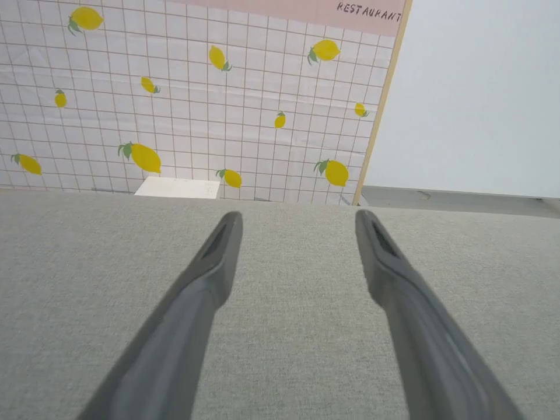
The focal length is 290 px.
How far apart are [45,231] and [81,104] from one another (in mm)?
619

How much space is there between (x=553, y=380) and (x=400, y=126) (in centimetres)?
98.1

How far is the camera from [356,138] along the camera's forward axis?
34.53 inches

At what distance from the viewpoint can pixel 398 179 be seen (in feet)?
3.853

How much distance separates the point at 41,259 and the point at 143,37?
2.120 feet

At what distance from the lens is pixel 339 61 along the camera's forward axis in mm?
758

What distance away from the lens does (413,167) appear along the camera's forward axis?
3.772 feet

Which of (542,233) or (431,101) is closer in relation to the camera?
(542,233)

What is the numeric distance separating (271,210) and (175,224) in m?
0.126

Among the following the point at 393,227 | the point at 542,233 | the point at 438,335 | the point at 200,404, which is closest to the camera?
the point at 438,335

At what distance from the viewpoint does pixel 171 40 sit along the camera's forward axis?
70.1cm

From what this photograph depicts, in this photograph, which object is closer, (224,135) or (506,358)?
(506,358)

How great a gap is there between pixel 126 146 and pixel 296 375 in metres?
0.845

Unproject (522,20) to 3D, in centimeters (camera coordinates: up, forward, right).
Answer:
(63.7, 88.0, 81.8)

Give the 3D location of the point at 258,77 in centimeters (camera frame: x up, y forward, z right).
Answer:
(36.2, 76.6, -5.8)

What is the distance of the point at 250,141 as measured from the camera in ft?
2.820

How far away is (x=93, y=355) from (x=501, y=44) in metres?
1.329

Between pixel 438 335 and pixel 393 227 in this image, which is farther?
pixel 393 227

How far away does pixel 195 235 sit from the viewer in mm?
325

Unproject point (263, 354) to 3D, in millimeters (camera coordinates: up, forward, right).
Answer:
(-106, 211, -12)

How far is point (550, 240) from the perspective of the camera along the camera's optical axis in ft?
1.344

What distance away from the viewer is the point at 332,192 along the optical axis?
97.2 cm

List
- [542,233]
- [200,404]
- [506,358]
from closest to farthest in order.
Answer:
[200,404], [506,358], [542,233]
